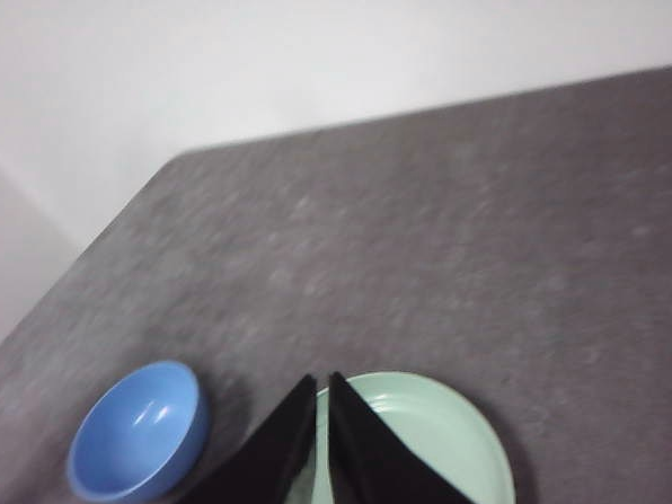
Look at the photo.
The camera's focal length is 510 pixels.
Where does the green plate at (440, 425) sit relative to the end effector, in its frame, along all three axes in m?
0.092 m right, 0.182 m down and 0.217 m forward
